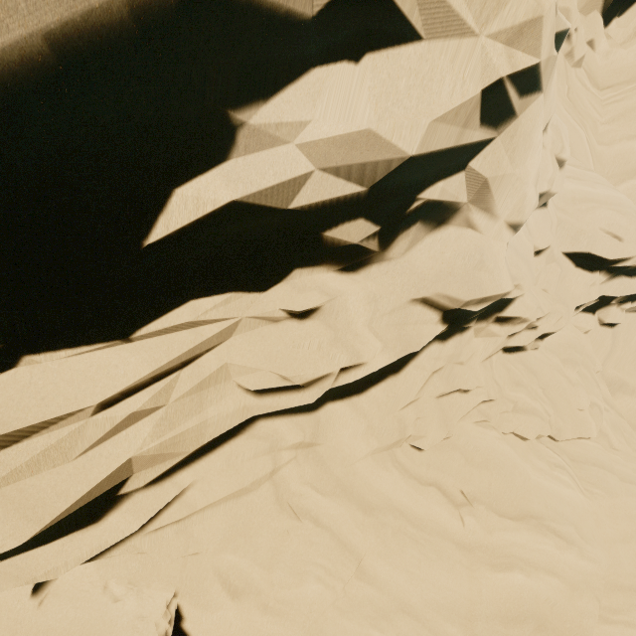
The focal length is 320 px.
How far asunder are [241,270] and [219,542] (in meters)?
6.32

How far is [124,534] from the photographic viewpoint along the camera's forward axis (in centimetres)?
564

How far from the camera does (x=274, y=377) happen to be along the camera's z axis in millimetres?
5395

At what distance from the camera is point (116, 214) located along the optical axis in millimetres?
3016

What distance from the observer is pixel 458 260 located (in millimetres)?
5809

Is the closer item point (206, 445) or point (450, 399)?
point (206, 445)

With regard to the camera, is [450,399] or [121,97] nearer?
[121,97]

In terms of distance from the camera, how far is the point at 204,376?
16.3ft

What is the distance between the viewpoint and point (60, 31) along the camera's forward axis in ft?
6.10

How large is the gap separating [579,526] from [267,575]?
10.2m

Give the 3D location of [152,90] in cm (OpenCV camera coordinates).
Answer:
(-126, -173, 242)

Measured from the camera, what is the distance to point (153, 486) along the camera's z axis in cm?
593

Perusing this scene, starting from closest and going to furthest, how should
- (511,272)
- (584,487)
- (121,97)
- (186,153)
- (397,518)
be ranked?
(121,97)
(186,153)
(511,272)
(397,518)
(584,487)

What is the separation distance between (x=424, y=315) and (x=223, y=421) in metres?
4.33

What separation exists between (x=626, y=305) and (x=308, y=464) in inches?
551

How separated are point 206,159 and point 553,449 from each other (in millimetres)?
14596

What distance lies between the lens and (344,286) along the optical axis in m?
5.57

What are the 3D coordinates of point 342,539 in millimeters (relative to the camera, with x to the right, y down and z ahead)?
(613, 5562, 8000)

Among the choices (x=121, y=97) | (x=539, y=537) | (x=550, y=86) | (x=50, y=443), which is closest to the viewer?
(x=121, y=97)

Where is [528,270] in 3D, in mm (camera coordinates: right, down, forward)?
(5032, -1130, 7613)

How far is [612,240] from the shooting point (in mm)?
9805

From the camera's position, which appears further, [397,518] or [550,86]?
[397,518]

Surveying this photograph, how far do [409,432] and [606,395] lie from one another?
37.1 ft
